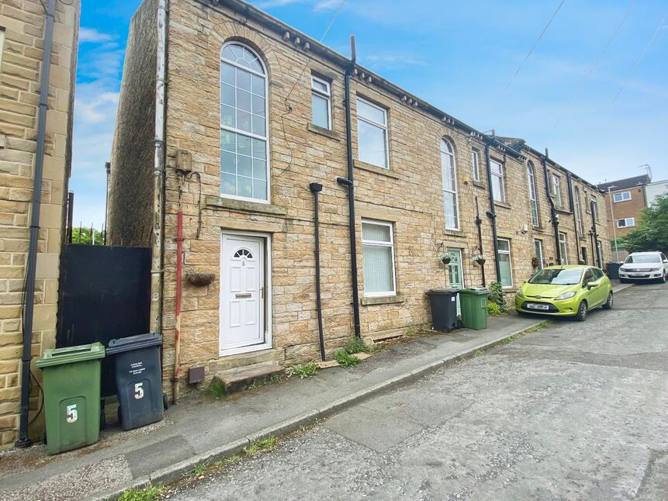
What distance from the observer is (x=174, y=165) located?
526 cm

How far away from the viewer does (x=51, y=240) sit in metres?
4.27

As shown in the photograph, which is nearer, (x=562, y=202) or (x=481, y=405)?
(x=481, y=405)

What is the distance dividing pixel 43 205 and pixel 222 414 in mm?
3570

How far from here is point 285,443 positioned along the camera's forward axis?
3717 millimetres

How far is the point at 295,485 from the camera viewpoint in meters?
2.93

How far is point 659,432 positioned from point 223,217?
621cm

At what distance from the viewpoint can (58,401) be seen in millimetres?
3629

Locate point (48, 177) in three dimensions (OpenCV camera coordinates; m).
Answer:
(-3.73, -0.96, 4.33)

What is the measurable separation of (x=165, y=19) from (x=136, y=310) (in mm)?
4825

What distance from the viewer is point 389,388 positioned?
5.22 meters

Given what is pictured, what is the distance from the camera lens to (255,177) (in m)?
6.45

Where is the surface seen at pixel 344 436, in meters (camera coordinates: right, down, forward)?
(0.12, 2.13, 3.80)

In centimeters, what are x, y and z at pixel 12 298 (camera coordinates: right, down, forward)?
(-388, 58, 401)

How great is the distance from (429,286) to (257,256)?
5.24 metres

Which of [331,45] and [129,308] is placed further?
[331,45]

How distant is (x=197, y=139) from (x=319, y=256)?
309cm

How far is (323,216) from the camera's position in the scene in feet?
23.3

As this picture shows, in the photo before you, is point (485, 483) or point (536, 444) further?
point (536, 444)

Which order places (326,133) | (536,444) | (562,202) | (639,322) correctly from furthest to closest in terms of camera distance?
1. (562,202)
2. (639,322)
3. (326,133)
4. (536,444)

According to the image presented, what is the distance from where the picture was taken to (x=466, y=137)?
39.5ft

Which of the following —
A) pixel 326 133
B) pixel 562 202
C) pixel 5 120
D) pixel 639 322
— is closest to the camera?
pixel 5 120

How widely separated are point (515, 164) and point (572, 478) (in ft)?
47.8
